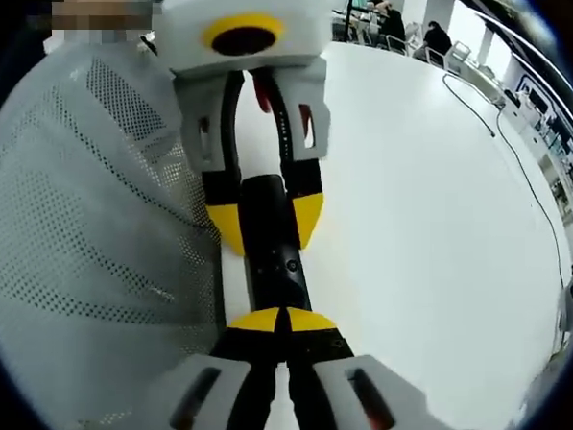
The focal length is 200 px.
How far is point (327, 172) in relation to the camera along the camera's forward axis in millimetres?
195

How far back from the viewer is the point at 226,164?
105 mm

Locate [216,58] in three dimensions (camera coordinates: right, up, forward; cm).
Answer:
(-3.0, 6.8, 6.4)

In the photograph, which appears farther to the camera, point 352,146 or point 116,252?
point 352,146

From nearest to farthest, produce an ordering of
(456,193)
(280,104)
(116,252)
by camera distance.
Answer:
(280,104) → (116,252) → (456,193)

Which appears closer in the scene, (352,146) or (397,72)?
(352,146)

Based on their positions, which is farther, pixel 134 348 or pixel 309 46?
pixel 134 348

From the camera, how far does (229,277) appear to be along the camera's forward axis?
147 millimetres

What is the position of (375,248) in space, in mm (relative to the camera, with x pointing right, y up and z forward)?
(75, -28, 157)

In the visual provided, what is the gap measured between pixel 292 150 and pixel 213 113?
0.048 metres

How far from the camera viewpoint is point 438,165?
206 millimetres

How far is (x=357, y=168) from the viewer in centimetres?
19.8

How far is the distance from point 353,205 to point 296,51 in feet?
0.452

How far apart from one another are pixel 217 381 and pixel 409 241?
17.8 cm

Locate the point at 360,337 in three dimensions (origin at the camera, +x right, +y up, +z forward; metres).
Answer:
(0.056, -0.091, 0.124)

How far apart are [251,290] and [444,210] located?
0.696 ft

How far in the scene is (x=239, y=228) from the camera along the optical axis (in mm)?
123

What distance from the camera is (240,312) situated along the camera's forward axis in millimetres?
134

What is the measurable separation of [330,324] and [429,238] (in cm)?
14.6

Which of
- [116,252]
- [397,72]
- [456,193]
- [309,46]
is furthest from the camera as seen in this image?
[397,72]

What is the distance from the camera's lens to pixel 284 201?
0.473 feet

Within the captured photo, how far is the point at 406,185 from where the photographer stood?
0.619ft

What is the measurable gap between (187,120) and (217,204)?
0.052 metres
